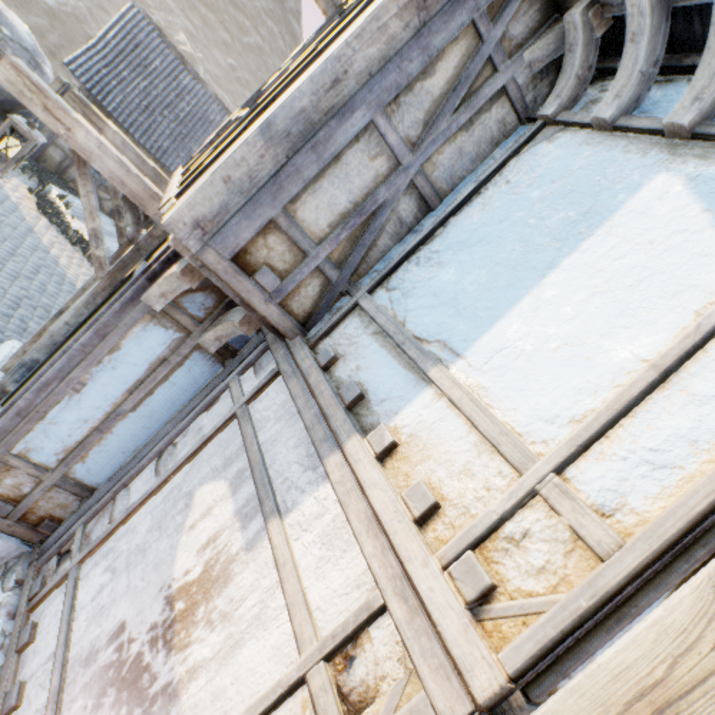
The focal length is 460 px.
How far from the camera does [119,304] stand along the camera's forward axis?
3.69m

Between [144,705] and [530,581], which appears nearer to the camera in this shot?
[530,581]

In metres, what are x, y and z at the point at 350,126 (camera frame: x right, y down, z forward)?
(-0.03, -1.46, 3.06)

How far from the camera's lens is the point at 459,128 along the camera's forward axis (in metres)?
3.30

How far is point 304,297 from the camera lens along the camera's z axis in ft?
11.4

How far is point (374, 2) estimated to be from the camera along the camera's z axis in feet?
10.5

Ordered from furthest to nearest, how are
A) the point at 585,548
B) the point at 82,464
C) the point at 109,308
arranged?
the point at 82,464 > the point at 109,308 > the point at 585,548

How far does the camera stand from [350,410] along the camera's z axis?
2685 millimetres

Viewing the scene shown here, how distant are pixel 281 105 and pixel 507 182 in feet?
4.97

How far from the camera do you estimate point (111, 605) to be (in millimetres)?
3030

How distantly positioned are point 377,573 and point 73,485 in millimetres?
3406

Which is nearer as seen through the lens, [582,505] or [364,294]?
[582,505]

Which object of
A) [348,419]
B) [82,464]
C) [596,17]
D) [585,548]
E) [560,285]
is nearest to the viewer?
[585,548]

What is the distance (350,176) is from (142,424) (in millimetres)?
2724

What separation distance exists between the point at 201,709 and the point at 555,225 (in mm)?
3028

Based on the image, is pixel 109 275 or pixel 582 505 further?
pixel 109 275

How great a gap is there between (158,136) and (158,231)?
15009 mm

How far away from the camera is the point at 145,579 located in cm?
296

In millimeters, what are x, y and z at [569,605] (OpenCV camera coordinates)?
(683, 797, 1366)

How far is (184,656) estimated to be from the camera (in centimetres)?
235

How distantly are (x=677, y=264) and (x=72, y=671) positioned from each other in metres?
4.05

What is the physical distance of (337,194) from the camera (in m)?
3.24

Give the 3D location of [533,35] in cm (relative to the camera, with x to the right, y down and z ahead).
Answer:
(121, -217, 319)
